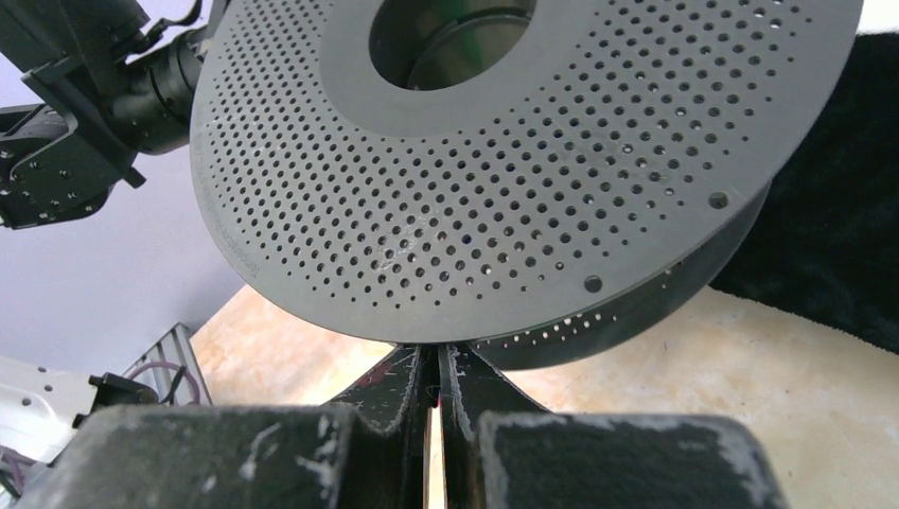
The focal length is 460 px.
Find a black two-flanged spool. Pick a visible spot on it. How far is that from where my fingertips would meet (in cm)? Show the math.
Where the fingertips would meet: at (437, 321), depth: about 14.9 cm
Black two-flanged spool: at (478, 161), depth: about 11.8 cm
Ahead = object depth - fingertip depth = 11.8 - 14.9 = -3.1 cm
Right of the fingertips: about 1.1 cm
Down from the fingertips: about -4.5 cm
Total distance = sqrt(ahead^2 + right^2 + down^2) = sqrt((-3.1)^2 + 1.1^2 + (-4.5)^2) = 5.6 cm
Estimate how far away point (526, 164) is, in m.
0.11
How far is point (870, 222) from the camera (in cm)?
21.8
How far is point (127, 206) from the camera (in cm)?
65.7
